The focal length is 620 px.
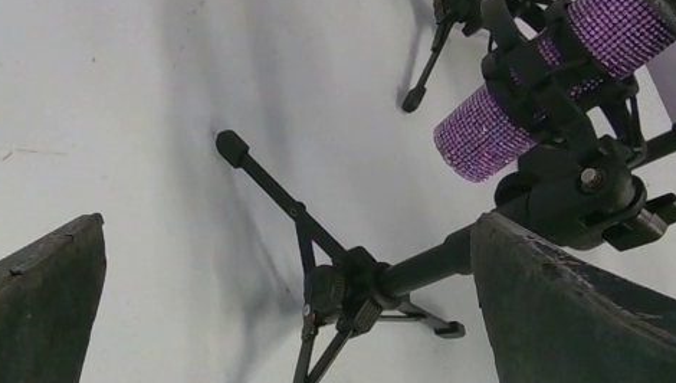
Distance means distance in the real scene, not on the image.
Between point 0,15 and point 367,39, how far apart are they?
0.873 feet

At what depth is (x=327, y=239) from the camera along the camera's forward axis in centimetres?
31.9

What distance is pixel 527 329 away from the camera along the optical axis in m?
0.119

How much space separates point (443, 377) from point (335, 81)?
8.27 inches

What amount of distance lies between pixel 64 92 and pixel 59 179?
5.0 centimetres

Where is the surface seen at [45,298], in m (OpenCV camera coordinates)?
(-0.054, 0.020, 0.111)

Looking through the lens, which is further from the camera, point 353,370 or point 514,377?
point 353,370

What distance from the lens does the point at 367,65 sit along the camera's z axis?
46.9cm

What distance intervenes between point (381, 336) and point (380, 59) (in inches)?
8.45

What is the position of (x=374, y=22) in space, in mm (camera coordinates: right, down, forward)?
(29, -137, 497)

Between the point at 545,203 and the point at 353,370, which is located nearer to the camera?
the point at 545,203

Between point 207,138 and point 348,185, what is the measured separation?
0.334 feet

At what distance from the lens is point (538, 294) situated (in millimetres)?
113

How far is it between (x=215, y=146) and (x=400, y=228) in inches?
5.53

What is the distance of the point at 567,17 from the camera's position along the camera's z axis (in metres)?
0.252

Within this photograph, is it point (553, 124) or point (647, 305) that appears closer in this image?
point (647, 305)

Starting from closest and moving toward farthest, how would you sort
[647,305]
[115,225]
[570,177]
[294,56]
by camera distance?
[647,305]
[570,177]
[115,225]
[294,56]

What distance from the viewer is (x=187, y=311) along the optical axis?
31.1 cm

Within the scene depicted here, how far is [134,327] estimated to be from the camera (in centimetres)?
29.2

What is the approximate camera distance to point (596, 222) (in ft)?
0.714

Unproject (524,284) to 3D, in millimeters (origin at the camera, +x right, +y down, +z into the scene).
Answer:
(34, 17, 119)

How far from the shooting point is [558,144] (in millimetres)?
249

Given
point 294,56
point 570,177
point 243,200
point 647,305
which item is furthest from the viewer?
point 294,56
